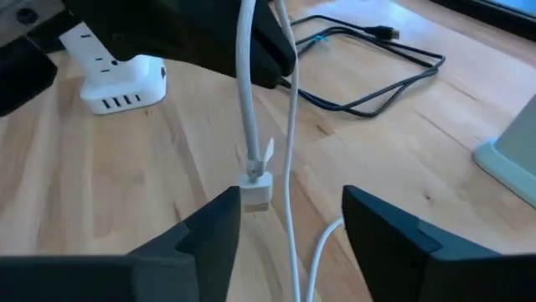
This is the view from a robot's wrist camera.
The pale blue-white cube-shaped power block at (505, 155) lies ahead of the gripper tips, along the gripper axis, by 10 centimetres.
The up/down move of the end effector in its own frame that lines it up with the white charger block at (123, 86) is 2 centimetres up.
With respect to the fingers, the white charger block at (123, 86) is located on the left.
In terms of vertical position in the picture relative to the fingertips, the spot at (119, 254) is further down.
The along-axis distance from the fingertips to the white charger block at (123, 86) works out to 20 centimetres.
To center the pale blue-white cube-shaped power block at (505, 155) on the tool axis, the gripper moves 17 centimetres to the right and 2 centimetres down.
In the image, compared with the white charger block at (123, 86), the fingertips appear lower.
